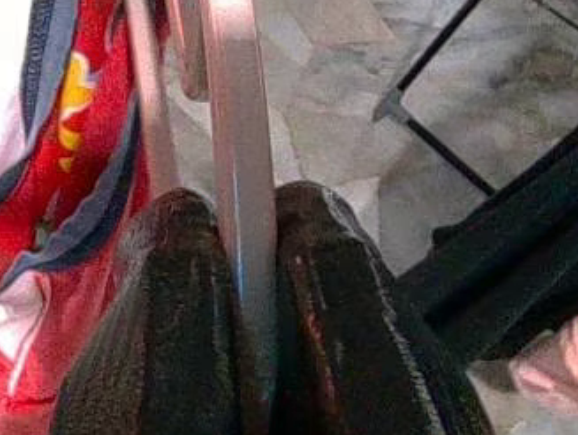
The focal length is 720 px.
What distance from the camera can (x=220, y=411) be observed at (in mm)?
61

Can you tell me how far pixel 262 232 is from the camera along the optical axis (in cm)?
7.9

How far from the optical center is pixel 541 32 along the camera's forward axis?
4.793ft

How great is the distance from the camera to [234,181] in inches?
3.22

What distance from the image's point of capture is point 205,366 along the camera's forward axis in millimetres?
62

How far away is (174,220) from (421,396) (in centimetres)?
3.2

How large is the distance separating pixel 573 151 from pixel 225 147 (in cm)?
51.9

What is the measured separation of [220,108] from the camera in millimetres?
85

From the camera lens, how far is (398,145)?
115.5 centimetres

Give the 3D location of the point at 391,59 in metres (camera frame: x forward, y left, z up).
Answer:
(1.266, -0.176, 0.278)

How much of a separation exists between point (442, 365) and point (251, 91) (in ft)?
0.127

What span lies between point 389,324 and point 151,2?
0.103m

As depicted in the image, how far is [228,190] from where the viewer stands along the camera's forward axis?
8.2 centimetres

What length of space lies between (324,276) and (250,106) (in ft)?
0.082

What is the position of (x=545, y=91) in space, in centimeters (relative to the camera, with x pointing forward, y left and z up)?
(136.2, -46.2, 23.3)

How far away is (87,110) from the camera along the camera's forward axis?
16.7 cm

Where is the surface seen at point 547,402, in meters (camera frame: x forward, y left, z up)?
(0.698, -0.231, -0.167)

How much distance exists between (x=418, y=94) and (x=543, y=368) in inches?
25.89
